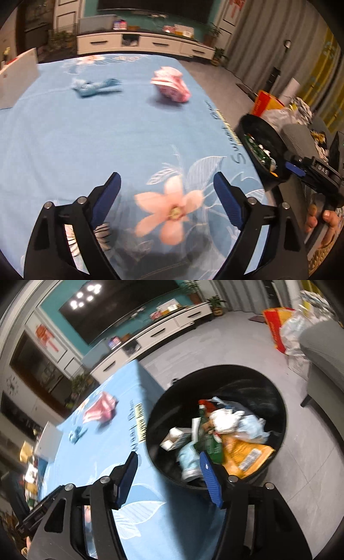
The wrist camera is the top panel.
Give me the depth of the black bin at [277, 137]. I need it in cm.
The depth of the black bin at [277, 137] is 32.0 centimetres.
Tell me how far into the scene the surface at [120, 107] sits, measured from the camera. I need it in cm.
The estimated depth of the surface at [120, 107] from the camera is 23.6 centimetres.
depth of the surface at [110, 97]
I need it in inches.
The surface at [110, 97] appears at a camera distance of 9.8 inches.
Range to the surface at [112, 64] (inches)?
Measured from the camera, the surface at [112, 64] is 13.8 inches away.
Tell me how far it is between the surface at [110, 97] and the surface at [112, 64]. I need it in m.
The Euclidean distance from the surface at [110, 97] to the surface at [112, 64] measures 0.190 metres.
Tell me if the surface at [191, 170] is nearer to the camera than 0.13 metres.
nope
